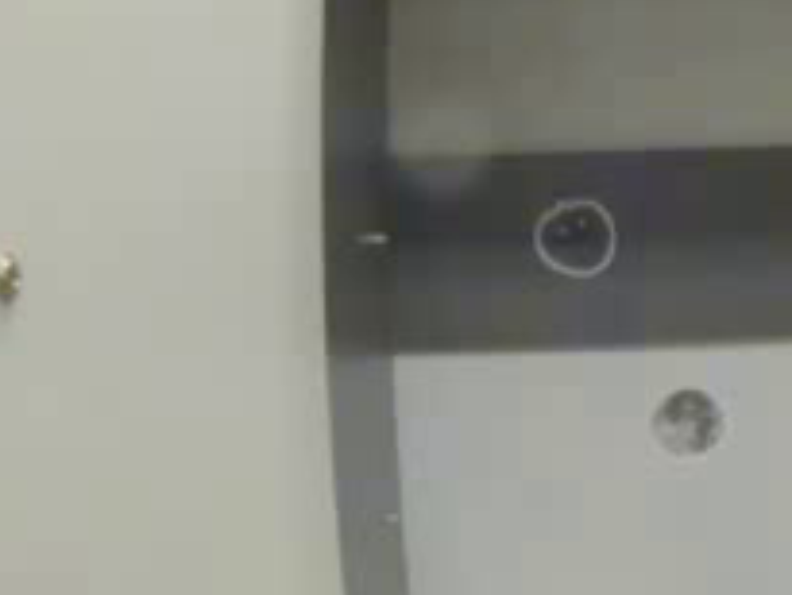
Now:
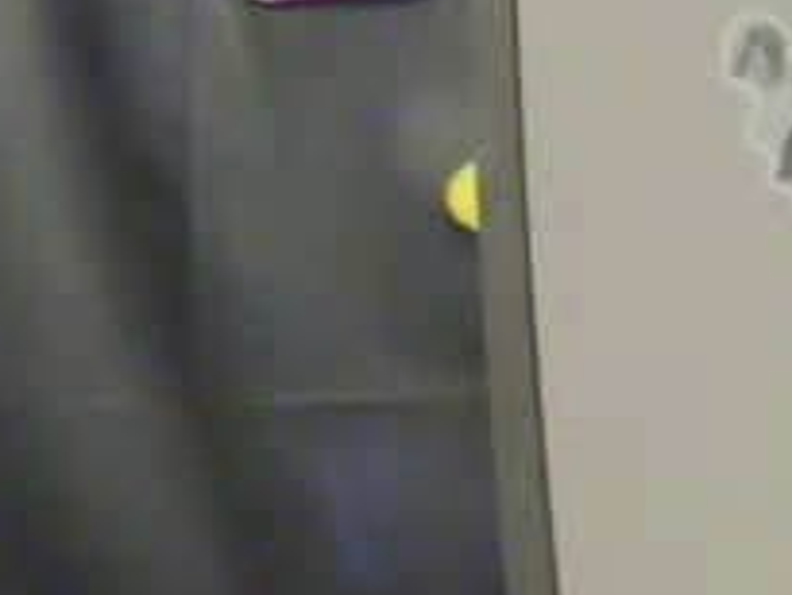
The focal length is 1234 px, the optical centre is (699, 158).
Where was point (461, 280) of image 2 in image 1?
hidden
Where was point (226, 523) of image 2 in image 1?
out of view
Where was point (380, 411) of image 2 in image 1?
hidden
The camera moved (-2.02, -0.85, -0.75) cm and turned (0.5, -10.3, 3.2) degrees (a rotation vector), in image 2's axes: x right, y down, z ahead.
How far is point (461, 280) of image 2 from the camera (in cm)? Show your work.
In image 1: hidden, so can't triangulate
Depth by eye: about 108.3 cm
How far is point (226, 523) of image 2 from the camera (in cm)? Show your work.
In image 1: out of view, so can't triangulate
Depth by eye: about 100.1 cm
